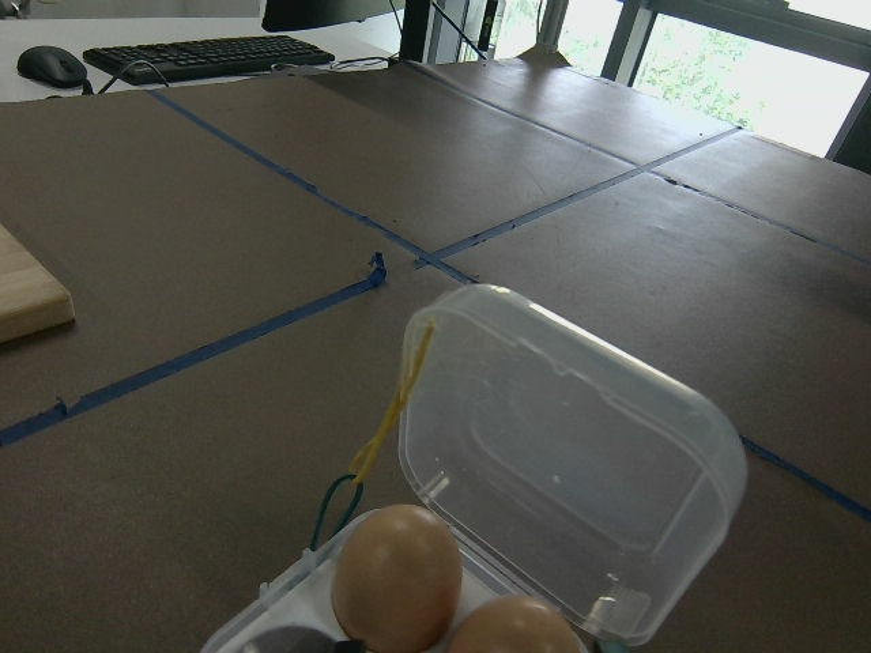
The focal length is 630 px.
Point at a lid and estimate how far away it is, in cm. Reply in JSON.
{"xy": [570, 461], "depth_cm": 20.8}
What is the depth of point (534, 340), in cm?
17.2
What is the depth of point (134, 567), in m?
0.241
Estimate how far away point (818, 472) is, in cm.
36.3
